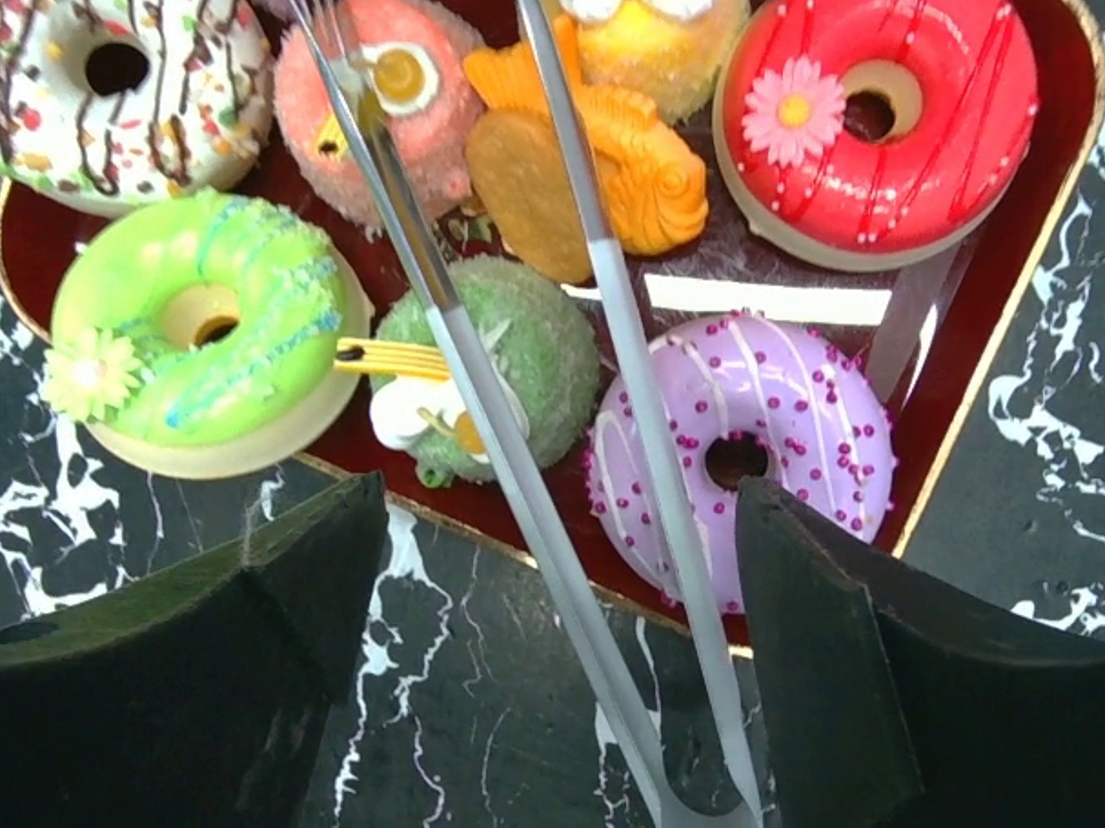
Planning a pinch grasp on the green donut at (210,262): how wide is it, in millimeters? The green donut at (210,262): about 62 millimeters.
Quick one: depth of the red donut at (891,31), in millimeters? That's 161 millimeters.
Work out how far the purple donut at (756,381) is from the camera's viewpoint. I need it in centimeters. Approximately 16.6 centimeters.
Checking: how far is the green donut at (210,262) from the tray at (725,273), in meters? 0.120 meters or so.
